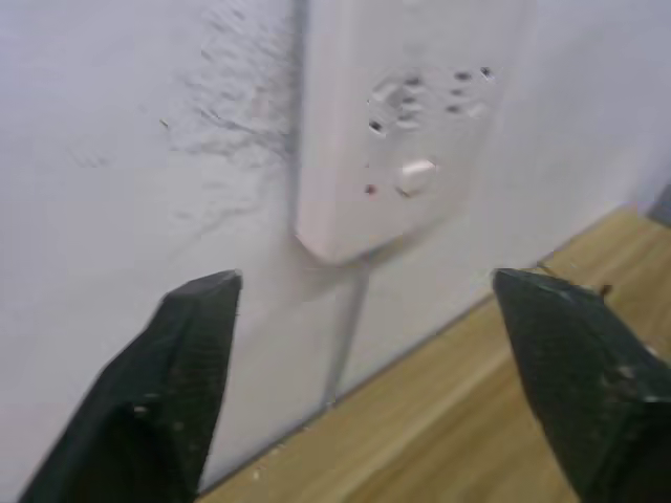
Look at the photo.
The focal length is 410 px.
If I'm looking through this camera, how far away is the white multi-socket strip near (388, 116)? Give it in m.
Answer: 0.146
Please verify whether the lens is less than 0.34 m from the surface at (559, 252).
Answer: no
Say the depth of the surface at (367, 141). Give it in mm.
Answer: 146
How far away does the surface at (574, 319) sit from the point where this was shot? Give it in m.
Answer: 0.071
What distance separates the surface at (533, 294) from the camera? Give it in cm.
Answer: 8.4
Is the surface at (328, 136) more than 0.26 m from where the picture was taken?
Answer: no
